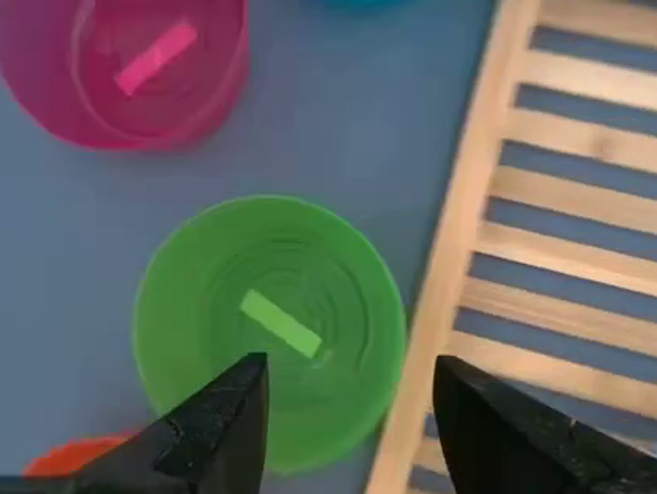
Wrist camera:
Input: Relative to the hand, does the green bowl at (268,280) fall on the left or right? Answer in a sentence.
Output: In the photo, the green bowl at (268,280) is found to the left of the gripper.
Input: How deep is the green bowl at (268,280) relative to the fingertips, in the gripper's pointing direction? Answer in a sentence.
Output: Along where the gripper points, the separation between its tips and the green bowl at (268,280) is 14.1 centimetres.
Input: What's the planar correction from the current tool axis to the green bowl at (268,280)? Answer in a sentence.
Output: To center the green bowl at (268,280) on the tool axis, the gripper moves 2.7 centimetres to the left and 3.0 centimetres down.
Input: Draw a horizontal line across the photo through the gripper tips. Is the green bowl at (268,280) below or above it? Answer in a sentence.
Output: In the photo, the green bowl at (268,280) is above the gripper tips.
